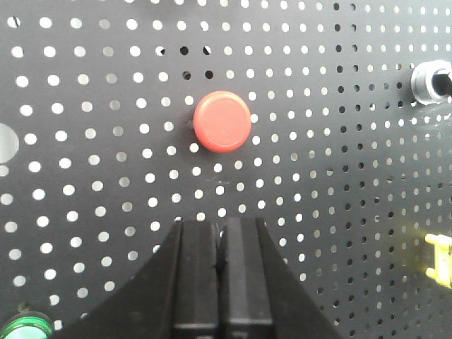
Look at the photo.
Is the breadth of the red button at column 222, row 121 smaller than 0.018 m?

No

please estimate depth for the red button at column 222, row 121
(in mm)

225 mm or so.

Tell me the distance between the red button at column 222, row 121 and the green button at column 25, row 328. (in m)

Straight line: 0.168 m.

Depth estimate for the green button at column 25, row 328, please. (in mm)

201 mm from the camera.

